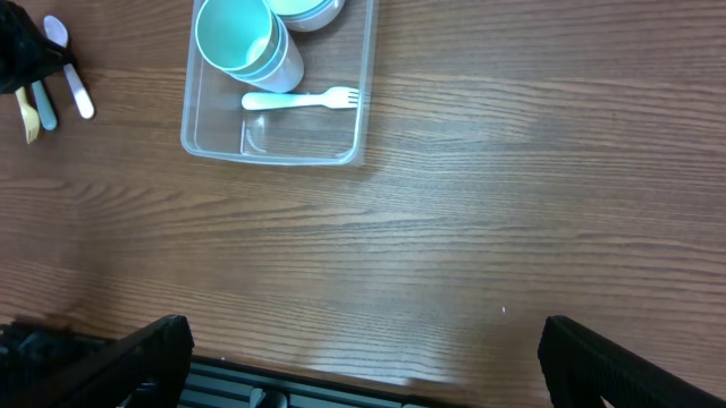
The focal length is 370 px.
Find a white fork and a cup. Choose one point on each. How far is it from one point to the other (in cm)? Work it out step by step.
White fork: at (342, 96), depth ≈ 42.5 cm
Cup: at (245, 44), depth ≈ 38.5 cm
Offset in the image plane ≈ 10.9 cm
Depth offset = 42.5 − 38.5 = 4.0 cm
Straight-line distance = √(offset in the image plane² + depth offset²) = √(10.9² + 4.0²) = 11.6 cm
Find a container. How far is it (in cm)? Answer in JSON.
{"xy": [301, 136], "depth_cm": 45.0}
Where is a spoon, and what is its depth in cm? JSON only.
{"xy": [57, 32], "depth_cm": 52.3}
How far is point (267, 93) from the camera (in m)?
0.448
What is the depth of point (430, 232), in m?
0.416
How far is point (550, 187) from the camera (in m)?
0.395
